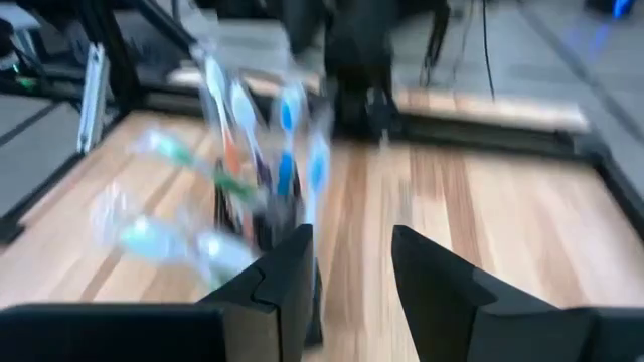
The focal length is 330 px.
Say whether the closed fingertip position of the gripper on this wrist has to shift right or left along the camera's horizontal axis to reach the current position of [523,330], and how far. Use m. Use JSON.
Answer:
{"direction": "right", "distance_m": 0.018}

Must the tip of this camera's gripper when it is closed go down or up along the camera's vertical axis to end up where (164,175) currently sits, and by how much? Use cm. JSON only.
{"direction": "up", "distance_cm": 2.7}

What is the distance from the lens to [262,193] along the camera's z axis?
0.305 m

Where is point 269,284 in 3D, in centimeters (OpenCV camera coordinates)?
(-1.1, 2.1, 6.5)

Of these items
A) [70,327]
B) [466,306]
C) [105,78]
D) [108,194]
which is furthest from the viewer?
[105,78]

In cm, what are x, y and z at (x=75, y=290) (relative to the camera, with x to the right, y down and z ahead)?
(-24.1, 10.6, 31.6)

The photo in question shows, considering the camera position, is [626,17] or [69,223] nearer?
[69,223]

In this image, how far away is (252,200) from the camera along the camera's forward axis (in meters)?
0.315

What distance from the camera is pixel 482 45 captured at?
9.564ft

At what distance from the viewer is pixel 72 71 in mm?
580

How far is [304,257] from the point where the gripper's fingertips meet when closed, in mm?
31

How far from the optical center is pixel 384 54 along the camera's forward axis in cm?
41.3

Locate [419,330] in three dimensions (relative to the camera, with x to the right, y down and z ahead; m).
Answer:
(0.025, 0.038, 0.083)

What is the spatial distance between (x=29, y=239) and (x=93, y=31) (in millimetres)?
286

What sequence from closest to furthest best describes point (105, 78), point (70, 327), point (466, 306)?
1. point (70, 327)
2. point (466, 306)
3. point (105, 78)

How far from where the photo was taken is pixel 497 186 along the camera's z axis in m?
0.443

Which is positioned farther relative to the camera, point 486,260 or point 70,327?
point 486,260

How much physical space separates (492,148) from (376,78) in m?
0.205

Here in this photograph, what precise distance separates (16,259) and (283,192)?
29.5 centimetres

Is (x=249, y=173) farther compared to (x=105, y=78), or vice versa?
(x=105, y=78)

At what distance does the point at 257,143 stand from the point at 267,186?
4.5 centimetres

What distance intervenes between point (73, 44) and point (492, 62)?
281.0 centimetres

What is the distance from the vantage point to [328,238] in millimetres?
372

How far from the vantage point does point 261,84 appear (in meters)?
0.602

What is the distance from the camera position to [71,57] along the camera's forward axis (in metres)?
1.231

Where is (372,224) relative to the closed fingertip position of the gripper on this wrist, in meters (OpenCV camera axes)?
(0.050, 0.033, 0.280)

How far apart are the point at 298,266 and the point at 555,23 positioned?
14.832ft
